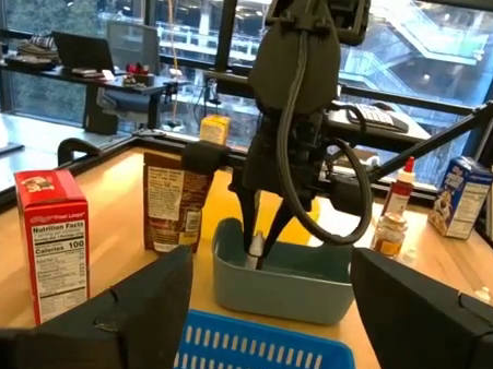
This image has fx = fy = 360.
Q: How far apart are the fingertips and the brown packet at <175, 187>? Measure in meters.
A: roughly 0.296 meters
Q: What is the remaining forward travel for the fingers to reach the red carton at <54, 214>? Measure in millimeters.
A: Something like 132 millimeters.
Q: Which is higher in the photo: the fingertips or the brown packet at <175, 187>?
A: The brown packet at <175, 187> is higher in the photo.
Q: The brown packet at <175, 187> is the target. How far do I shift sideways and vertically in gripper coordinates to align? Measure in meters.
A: Move the gripper 0.081 meters left and 0.065 meters down.
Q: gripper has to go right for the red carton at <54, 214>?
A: no
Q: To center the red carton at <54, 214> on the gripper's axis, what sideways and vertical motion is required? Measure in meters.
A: The sideways and vertical offset from the gripper's axis to the red carton at <54, 214> is 0.140 meters left and 0.038 meters down.
